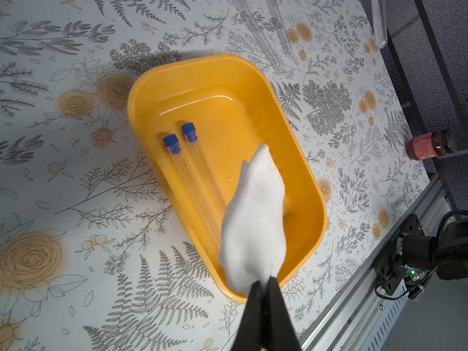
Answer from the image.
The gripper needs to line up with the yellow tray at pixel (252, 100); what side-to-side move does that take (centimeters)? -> left by 1.3
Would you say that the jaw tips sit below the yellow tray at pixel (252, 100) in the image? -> yes
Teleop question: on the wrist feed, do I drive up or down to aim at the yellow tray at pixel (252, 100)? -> up
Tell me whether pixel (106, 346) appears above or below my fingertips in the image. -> below
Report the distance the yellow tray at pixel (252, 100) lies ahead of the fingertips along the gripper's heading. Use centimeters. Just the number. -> 22.8
